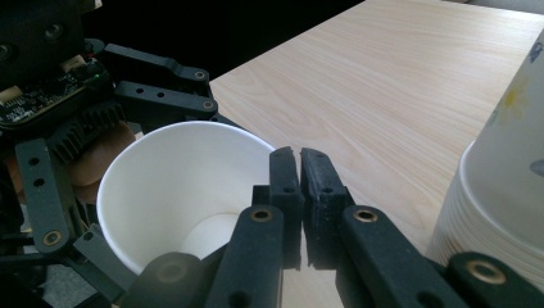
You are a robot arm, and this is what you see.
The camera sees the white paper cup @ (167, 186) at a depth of 11.2 cm.
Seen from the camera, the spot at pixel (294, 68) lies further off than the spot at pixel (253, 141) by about 31.1 cm.
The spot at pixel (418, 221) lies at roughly 21.9 cm from the camera.
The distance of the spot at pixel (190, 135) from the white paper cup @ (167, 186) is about 2.4 cm.
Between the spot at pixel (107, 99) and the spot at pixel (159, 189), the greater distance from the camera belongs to the spot at pixel (107, 99).
